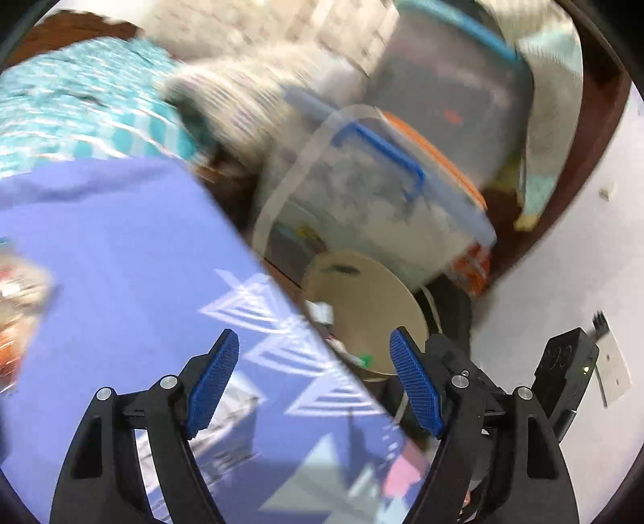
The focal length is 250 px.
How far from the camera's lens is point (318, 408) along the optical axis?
0.20 m

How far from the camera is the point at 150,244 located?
0.24 m

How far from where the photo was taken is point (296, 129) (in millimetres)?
392

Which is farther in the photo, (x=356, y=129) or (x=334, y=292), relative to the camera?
(x=334, y=292)

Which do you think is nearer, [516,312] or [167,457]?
[167,457]

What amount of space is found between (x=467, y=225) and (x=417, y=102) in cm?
22.8

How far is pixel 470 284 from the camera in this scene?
1.01m

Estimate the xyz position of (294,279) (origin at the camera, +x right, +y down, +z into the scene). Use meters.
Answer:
(-0.050, 0.019, 0.581)

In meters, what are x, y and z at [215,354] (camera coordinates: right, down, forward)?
(-0.039, 0.032, 0.086)

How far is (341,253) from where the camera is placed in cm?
39.6

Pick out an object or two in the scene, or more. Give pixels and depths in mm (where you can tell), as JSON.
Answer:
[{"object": "patterned bed cover", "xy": [81, 116]}, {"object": "purple sheet", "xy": [120, 262], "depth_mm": 202}]

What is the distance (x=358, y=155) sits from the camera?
0.35 meters

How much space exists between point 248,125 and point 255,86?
0.338ft

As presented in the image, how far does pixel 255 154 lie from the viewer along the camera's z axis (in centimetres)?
45.7

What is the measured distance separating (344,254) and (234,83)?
419 millimetres

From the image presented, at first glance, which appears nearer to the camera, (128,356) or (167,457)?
(167,457)

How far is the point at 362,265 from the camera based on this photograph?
0.43 meters

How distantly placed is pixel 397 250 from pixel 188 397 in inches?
16.16
